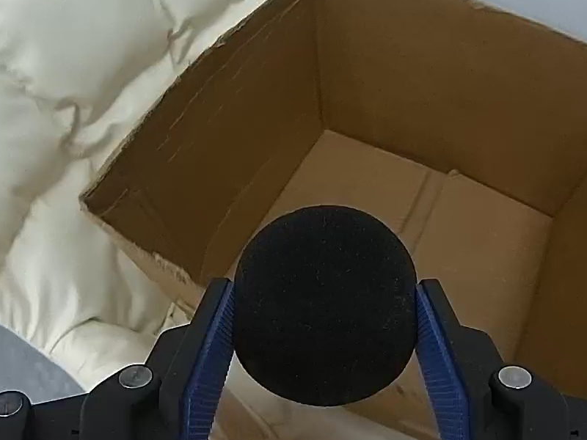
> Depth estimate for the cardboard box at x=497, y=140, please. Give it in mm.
406 mm
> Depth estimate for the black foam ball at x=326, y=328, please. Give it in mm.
108 mm
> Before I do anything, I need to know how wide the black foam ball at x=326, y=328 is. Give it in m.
0.046 m
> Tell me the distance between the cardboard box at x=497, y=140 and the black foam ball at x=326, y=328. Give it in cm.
34.8 cm
